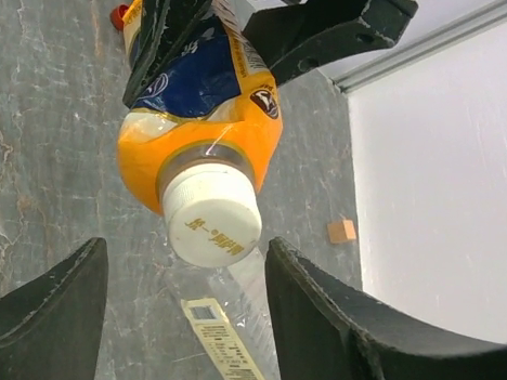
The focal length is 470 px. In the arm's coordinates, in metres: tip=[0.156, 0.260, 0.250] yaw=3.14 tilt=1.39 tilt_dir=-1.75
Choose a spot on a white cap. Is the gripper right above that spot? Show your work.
White cap: pixel (211, 212)
Going straight down, the gripper lands at: (186, 244)
Error right in the image ≈ -0.003 m
Error up in the image ≈ 0.006 m
Image right, in the arm's axes = (cos(yaw), sin(yaw)) = (cos(3.14), sin(3.14)) = (-1.000, 0.002)
Image up, in the arm's axes = (-sin(yaw), cos(yaw)) = (-0.002, -1.000)
Move = error right × image right + error up × image up = -0.003 × (-1.000, 0.002) + 0.006 × (-0.002, -1.000) = (0.003, -0.006) m
New position = tip + move = (0.156, 0.260) + (0.003, -0.006) = (0.159, 0.254) m
Length of the move = √(0.003² + (-0.006)²) = 0.007 m
Lined up (within 0.02 m)? 0.007 < 0.02, so yes
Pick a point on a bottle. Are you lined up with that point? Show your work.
Bottle: pixel (202, 128)
Going straight down, the gripper lands at: (186, 244)
Error right in the image ≈ 0.001 m
Error up in the image ≈ 0.040 m
Image right, in the arm's axes = (cos(yaw), sin(yaw)) = (cos(3.14), sin(3.14)) = (-1.000, 0.002)
Image up, in the arm's axes = (-sin(yaw), cos(yaw)) = (-0.002, -1.000)
Move = error right × image right + error up × image up = 0.001 × (-1.000, 0.002) + 0.040 × (-0.002, -1.000) = (-0.001, -0.040) m
New position = tip + move = (0.156, 0.260) + (-0.001, -0.040) = (0.155, 0.220) m
Length of the move = √((-0.001)² + (-0.040)²) = 0.040 m
Lined up (within 0.02 m)? 0.040 ≥ 0.02, so no
